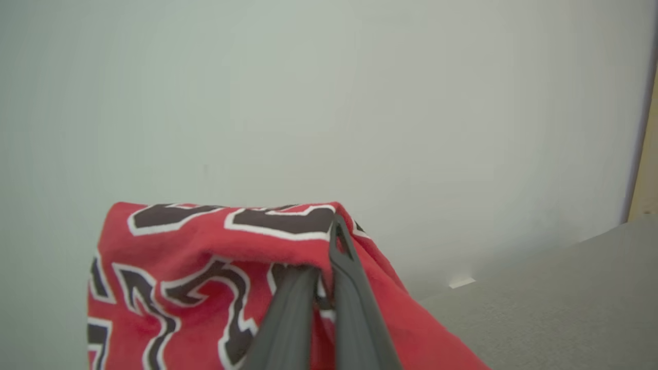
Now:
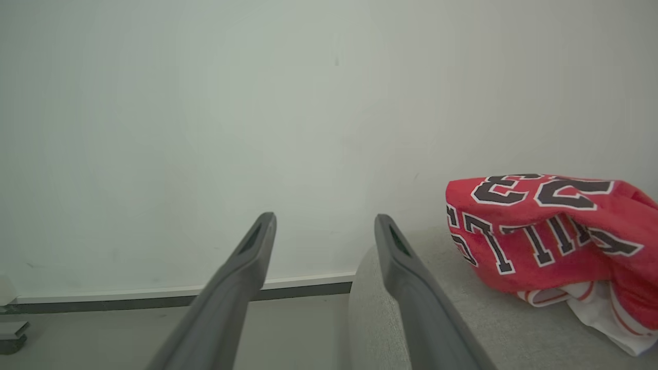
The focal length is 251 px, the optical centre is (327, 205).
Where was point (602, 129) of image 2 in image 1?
[494, 195]
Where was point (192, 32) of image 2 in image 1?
[55, 151]
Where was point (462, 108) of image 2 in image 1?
[361, 195]
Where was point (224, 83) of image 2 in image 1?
[99, 199]
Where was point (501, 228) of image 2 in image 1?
moved
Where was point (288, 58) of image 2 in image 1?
[170, 169]
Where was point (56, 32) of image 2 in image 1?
out of view
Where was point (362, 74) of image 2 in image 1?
[254, 176]
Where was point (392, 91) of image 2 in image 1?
[288, 189]
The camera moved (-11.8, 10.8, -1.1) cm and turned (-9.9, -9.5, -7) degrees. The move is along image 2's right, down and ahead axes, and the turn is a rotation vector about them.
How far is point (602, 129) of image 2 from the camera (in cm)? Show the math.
Match in image 1: (494, 195)
Lens distortion: too large to triangulate
Estimated depth ≈ 54.5 cm
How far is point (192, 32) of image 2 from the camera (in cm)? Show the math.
Match in image 1: (55, 151)
Lens distortion: too large to triangulate
Estimated depth ≈ 46.0 cm
